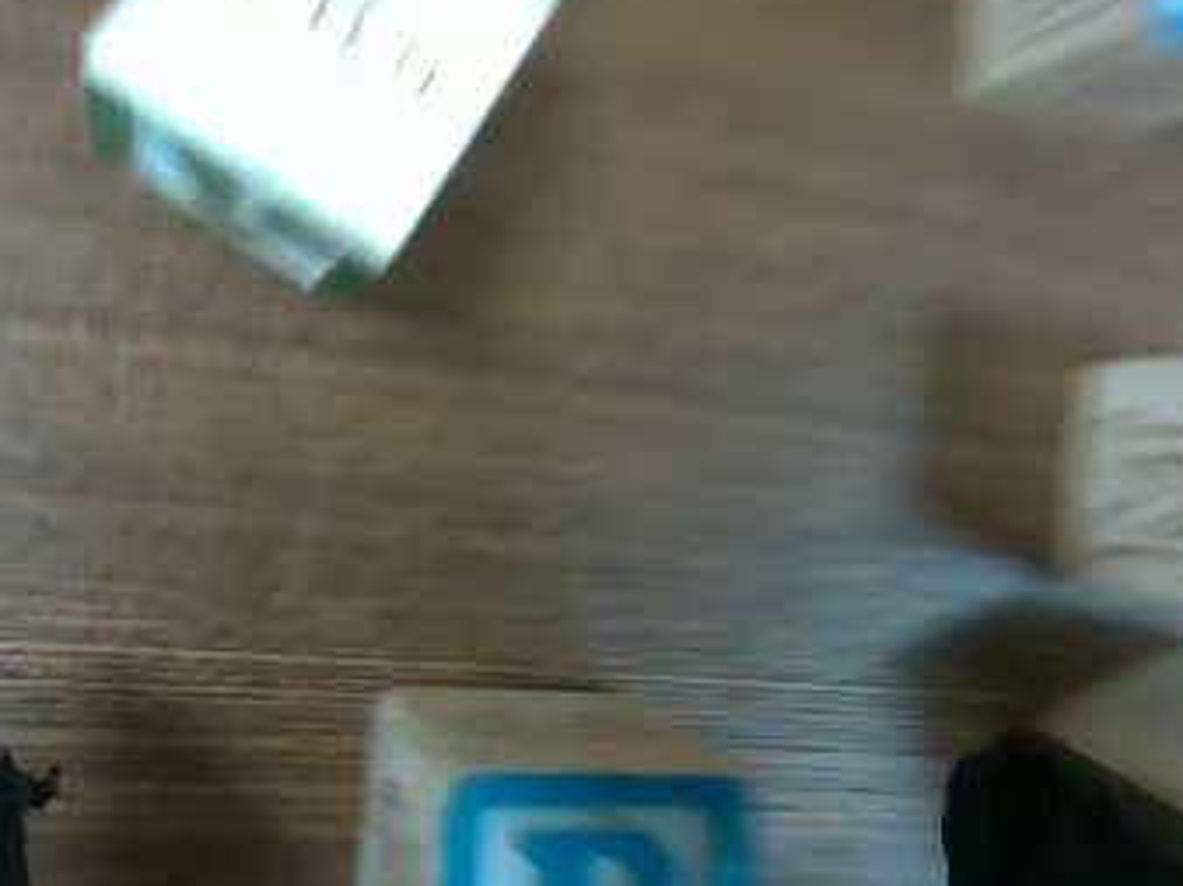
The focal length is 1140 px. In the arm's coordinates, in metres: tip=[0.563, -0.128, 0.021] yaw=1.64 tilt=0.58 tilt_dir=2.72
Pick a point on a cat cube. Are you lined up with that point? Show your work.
Cat cube: at (330, 12)
Going straight down, the gripper lands at: (495, 786)
Offset right in the image ≈ -0.015 m
Offset up in the image ≈ 0.063 m
Image right, in the arm's axes = (cos(yaw), sin(yaw)) = (cos(1.64), sin(1.64)) = (-0.069, 0.998)
Image up, in the arm's axes = (-sin(yaw), cos(yaw)) = (-0.998, -0.069)
Move = offset right * image right + offset up * image up = -0.015 * (-0.069, 0.998) + 0.063 * (-0.998, -0.069) = (-0.062, -0.019) m
Target = tip + move = (0.563, -0.128) + (-0.062, -0.019) = (0.501, -0.147) m
Distance to move = sqrt((-0.062)^2 + (-0.019)^2) = 0.065 m
Lined up (within 0.02 m)? 0.065 >= 0.02, so no
